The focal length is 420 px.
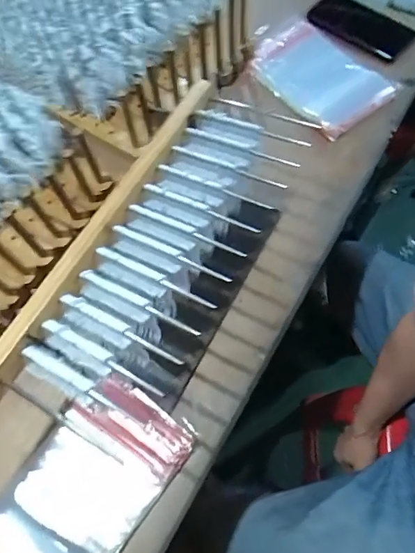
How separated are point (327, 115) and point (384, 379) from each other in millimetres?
383

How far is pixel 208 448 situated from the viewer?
0.451m

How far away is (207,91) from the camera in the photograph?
0.477 metres

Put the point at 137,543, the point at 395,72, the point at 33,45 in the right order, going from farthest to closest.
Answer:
the point at 395,72 > the point at 33,45 > the point at 137,543

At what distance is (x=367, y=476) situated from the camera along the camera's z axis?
0.580 m

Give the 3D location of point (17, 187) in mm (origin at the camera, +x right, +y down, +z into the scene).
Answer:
(-253, -119, 559)

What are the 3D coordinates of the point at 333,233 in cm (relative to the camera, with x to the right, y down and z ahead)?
(16.5, -5.6, 54.9)

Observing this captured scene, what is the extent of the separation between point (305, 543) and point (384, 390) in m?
0.218

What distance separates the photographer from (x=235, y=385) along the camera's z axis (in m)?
0.475

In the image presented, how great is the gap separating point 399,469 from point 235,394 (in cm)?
27.4

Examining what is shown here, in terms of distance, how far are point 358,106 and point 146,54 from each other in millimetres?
324

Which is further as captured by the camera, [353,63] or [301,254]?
[353,63]

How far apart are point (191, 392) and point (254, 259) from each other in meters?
0.184

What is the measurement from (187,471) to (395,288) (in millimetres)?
462

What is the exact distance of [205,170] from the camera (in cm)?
44.8

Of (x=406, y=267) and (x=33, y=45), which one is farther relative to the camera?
(x=406, y=267)

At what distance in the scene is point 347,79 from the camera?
648 millimetres

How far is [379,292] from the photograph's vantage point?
709 mm

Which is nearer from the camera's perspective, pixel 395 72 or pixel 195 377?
pixel 195 377

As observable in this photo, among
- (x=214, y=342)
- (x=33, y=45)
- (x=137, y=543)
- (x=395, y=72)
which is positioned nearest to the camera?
(x=137, y=543)

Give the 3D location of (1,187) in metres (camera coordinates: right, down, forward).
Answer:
(-0.266, -0.115, 0.543)

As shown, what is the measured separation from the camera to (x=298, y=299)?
517mm

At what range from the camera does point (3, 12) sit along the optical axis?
58.5cm
